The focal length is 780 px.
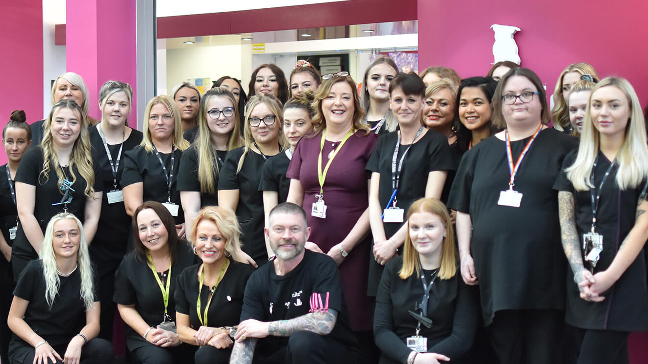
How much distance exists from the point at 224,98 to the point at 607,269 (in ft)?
7.05

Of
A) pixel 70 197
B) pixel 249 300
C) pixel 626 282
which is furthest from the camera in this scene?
pixel 70 197

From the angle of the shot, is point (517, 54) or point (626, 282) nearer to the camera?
point (626, 282)

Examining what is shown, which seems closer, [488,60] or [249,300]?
[249,300]

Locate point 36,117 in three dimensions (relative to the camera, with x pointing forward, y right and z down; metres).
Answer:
(6.56, -2.48, -0.56)

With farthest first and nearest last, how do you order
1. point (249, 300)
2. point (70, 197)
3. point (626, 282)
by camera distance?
point (70, 197), point (249, 300), point (626, 282)

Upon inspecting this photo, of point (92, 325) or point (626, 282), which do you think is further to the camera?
point (92, 325)

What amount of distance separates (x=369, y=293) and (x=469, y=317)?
514 mm

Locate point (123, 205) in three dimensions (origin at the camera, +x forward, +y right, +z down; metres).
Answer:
(4.32, -1.14, 0.13)

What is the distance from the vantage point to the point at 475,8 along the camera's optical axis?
4289 millimetres

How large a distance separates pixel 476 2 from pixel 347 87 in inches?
41.6

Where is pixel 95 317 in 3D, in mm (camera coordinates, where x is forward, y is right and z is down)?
(3896, -1171, 698)

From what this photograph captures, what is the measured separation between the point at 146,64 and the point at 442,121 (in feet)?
8.34

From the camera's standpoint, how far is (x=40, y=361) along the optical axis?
145 inches

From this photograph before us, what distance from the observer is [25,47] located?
648cm

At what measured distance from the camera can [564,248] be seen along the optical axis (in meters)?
2.98

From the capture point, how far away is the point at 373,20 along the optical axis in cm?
664

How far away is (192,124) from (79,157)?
77 cm

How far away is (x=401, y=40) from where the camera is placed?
6581mm

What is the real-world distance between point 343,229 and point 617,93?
1331 mm

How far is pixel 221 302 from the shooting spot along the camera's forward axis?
3.59 metres

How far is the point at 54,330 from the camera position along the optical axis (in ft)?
12.7

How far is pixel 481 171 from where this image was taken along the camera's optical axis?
3158 millimetres
